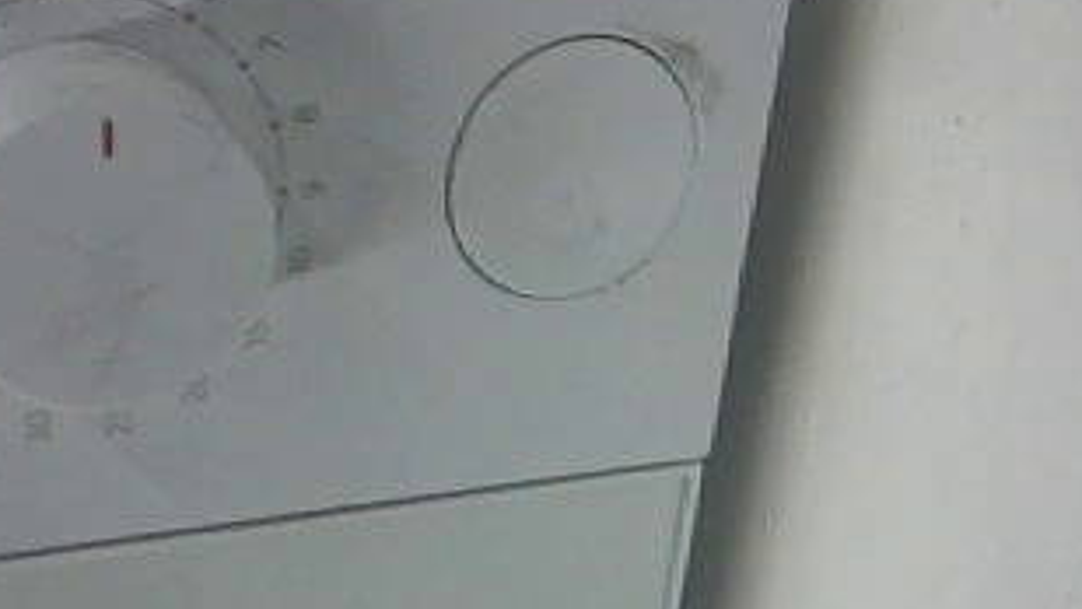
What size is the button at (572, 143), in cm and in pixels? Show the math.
Real size ≈ 3.4 cm
Edges: (572, 36), (572, 295)
Apparent size = 295 − 36 = 259 px
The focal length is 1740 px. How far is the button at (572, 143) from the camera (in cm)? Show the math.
Distance from the camera = focal length × real size ÷ apparent size = 1740 × 3.4 ÷ 259 = 22.8 cm
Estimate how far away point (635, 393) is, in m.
0.243
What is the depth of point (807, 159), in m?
0.247
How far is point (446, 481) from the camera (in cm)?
23.7
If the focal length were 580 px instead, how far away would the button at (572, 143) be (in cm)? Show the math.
Distance from the camera = focal length × real size ÷ apparent size = 580 × 3.4 ÷ 259 = 7.6 cm
